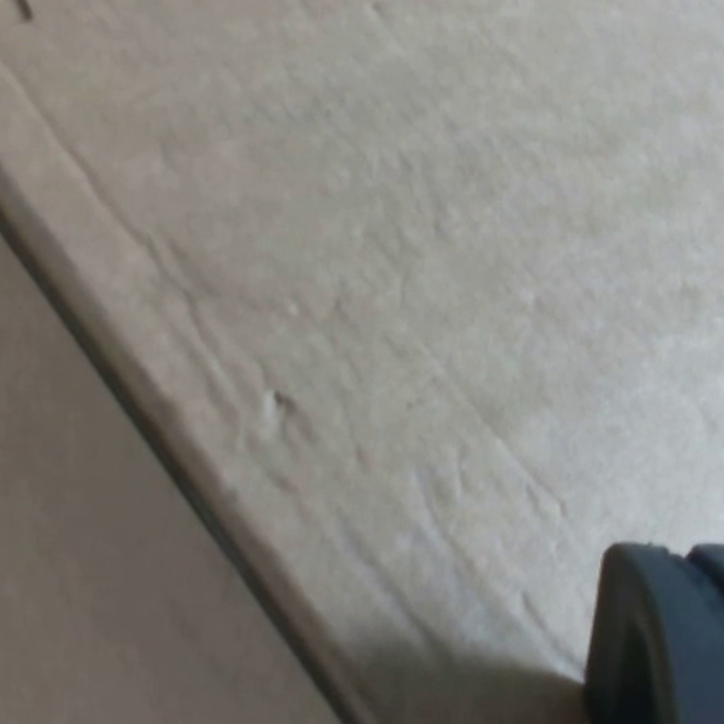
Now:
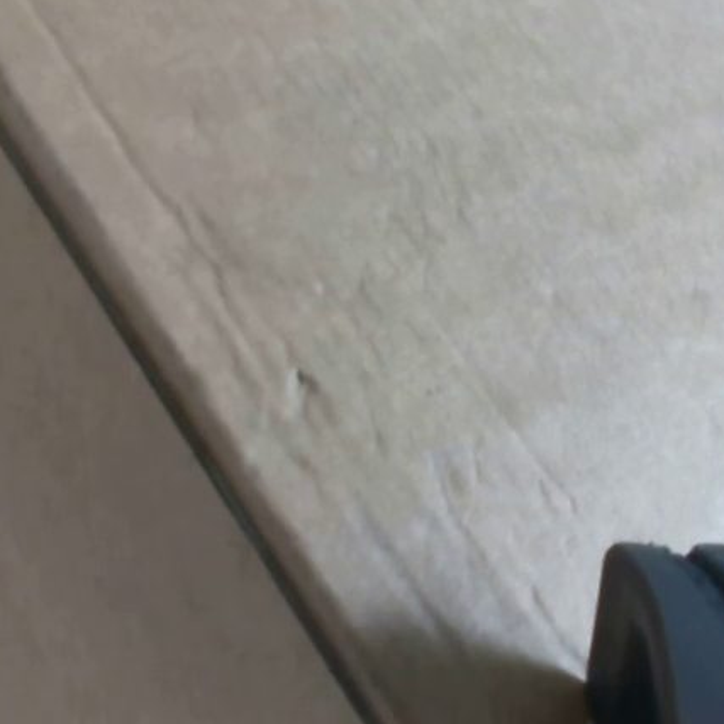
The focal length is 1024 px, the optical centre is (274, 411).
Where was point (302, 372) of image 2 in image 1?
[279, 393]
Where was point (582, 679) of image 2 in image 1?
[580, 682]
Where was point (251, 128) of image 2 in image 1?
[221, 157]
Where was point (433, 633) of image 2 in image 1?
[420, 645]
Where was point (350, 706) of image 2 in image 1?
[338, 722]
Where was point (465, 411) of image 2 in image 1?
[447, 422]
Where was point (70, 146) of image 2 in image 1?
[38, 187]
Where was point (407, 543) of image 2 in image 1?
[391, 556]
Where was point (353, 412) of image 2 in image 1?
[332, 430]
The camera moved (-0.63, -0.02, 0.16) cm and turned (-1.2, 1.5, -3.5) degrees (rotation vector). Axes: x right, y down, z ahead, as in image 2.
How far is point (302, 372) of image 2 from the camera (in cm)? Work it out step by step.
In image 1: (279, 393)
Lens distortion: small
Corrected for the turn = (279, 393) rotated by (1.2, -1.5, 3.5) degrees = (254, 371)
Parallax in x = 254 − 302 = -48 px
Pixels from centre = 254 − 274 = -20 px
Depth = (focal length × move right − pixels from centre × move ahead) ÷ parallax = (1024 × (-0.63) − (-20) × 0.16) ÷ (-48) = (-645.12 − (-3.2)) ÷ (-48) = -641.92 ÷ (-48) = 13.4 cm
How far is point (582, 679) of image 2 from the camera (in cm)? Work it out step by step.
In image 1: (580, 682)
Lens distortion: small
Corrected for the turn = (580, 682) rotated by (1.2, -1.5, 3.5) degrees = (533, 674)
Parallax in x = 533 − 582 = -49 px
Pixels from centre = 533 − 274 = 259 px
Depth = (focal length × move right − pixels from centre × move ahead) ÷ parallax = (1024 × (-0.63) − 259 × 0.16) ÷ (-49) = (-645.12 − 41.44) ÷ (-49) = -686.56 ÷ (-49) = 14.0 cm
